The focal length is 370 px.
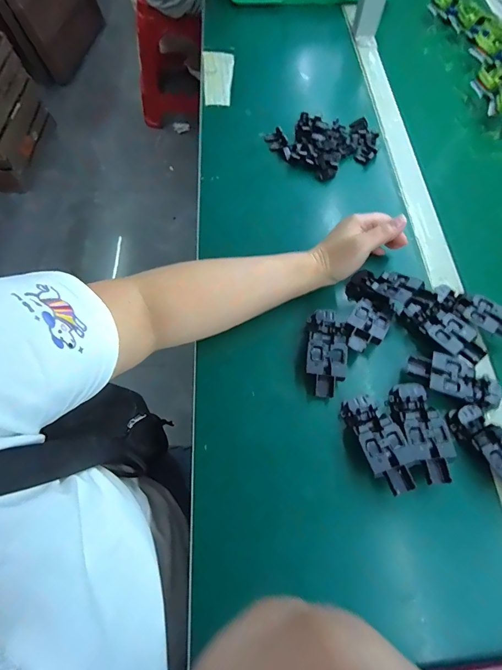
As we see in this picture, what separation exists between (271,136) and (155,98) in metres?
1.362

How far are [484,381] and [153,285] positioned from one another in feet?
1.187

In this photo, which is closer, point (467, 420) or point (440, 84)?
point (467, 420)

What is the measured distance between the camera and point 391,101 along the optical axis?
63.1cm

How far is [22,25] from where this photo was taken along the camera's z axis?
62.22 inches

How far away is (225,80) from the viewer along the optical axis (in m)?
0.648

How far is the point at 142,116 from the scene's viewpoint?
1737 millimetres

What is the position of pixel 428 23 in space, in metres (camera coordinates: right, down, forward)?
(0.386, -0.677, 0.796)

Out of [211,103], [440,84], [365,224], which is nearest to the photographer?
[365,224]

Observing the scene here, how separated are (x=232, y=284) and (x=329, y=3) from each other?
2.599 feet

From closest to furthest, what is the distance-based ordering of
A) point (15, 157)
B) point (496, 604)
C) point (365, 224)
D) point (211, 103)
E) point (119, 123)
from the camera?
point (496, 604)
point (365, 224)
point (211, 103)
point (15, 157)
point (119, 123)

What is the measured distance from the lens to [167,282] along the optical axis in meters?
0.356

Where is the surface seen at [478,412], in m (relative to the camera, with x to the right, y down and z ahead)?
(0.234, 0.080, 0.377)

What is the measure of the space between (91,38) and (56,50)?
8.65 inches

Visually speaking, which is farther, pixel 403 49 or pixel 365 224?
pixel 403 49

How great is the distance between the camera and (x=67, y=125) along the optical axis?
1708 mm

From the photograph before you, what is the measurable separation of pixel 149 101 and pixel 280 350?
66.00 inches

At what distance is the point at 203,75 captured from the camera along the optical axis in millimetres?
658

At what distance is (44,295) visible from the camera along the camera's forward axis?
237mm

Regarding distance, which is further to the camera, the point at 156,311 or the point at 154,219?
the point at 154,219

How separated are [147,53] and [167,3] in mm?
269

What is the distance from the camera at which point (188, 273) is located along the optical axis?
36.7 cm

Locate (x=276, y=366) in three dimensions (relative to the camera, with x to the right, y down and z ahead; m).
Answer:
(0.029, 0.036, 0.413)
